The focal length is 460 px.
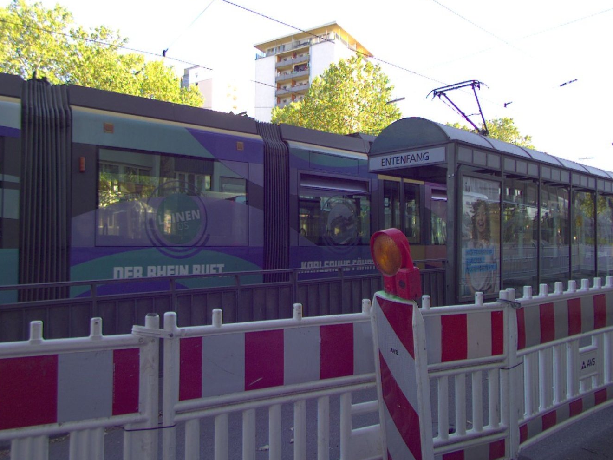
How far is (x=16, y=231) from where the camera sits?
5.08 meters

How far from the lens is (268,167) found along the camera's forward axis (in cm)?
747

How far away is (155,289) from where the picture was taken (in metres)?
6.03

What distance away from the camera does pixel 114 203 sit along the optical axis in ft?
18.9

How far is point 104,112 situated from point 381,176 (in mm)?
5543

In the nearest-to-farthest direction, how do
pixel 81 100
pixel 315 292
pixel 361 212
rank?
pixel 315 292, pixel 81 100, pixel 361 212

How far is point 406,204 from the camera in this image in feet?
32.5

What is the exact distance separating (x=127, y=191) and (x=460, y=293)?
5.00 m

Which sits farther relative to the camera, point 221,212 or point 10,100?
point 221,212

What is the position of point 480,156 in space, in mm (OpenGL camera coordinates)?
(2703, 1106, -7471)

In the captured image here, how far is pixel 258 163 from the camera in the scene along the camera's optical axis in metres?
7.35

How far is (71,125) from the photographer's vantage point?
5.41m

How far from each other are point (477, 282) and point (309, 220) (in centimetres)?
276

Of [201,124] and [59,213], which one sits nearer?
[59,213]

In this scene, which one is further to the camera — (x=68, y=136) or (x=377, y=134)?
(x=377, y=134)

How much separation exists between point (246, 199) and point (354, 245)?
2494 mm

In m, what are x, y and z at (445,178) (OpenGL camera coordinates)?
(2.03, 0.73, -6.98)

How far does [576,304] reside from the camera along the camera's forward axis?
358 centimetres

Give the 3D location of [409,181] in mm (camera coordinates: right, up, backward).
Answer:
(2152, 971, -9881)

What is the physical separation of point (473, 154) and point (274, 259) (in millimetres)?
3489

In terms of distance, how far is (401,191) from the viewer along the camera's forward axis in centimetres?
995

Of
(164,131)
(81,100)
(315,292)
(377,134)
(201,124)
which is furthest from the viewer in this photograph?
(377,134)

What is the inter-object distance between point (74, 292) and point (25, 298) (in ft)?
1.78
